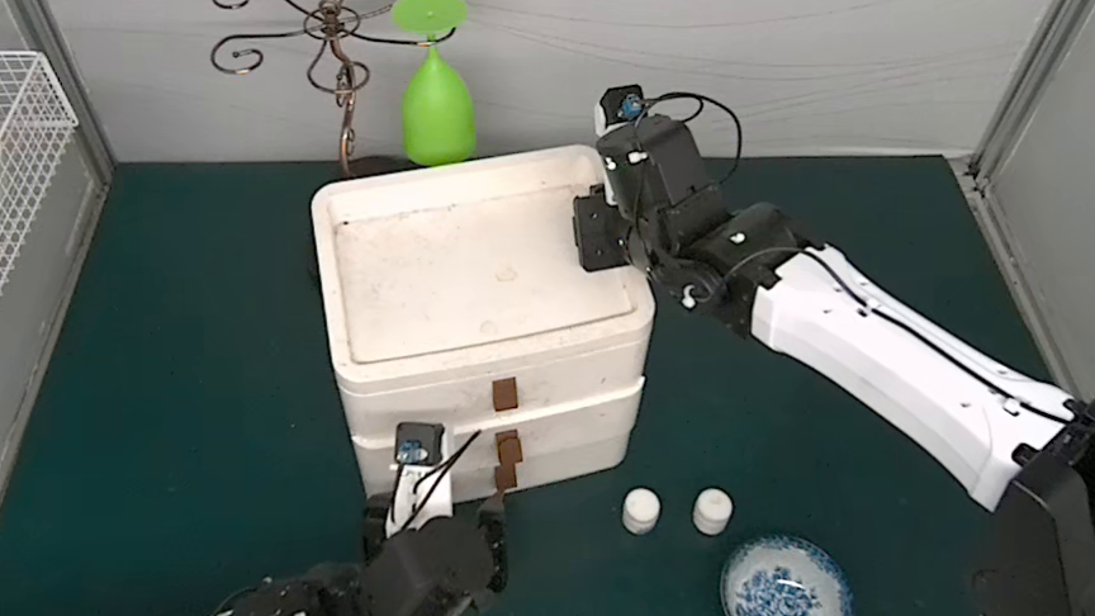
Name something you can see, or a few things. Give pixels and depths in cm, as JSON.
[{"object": "blue white patterned bowl", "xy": [788, 605], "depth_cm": 86.1}]
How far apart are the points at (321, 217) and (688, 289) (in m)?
0.36
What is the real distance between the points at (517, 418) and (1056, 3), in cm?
81.1
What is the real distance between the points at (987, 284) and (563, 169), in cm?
60.4
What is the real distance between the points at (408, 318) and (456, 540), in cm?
22.6
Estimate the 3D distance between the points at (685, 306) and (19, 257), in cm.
51.4
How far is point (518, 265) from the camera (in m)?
0.82
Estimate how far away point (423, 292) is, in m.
0.81
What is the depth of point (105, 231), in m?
1.19
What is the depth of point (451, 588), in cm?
58.0
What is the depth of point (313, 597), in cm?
61.1
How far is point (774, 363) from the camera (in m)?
0.60
